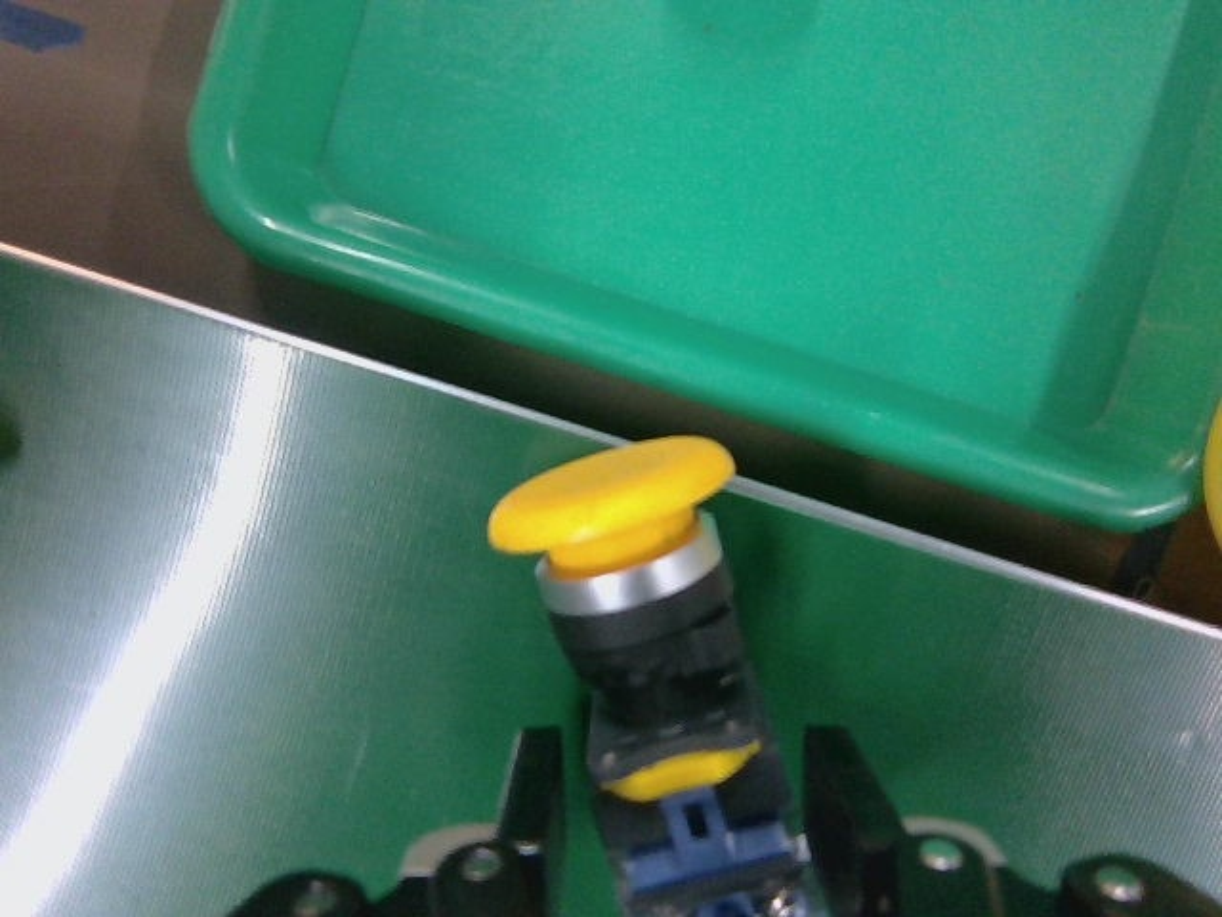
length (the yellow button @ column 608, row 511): 1.5 inches
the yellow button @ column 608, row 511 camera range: 5.0 inches
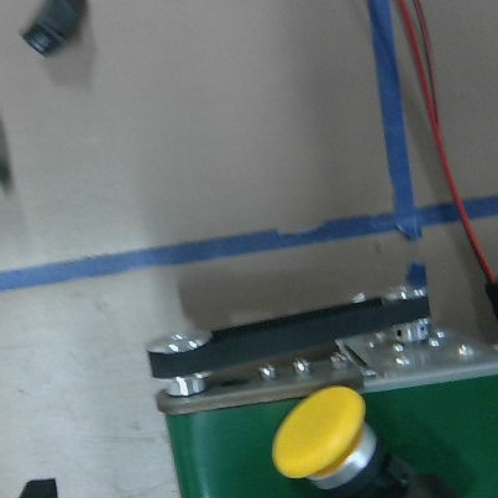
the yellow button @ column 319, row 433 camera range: 8.2 inches
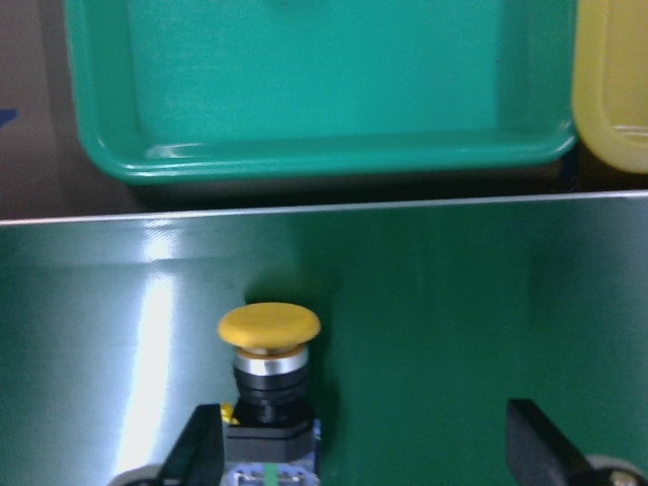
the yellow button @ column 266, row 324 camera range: 6.8 inches
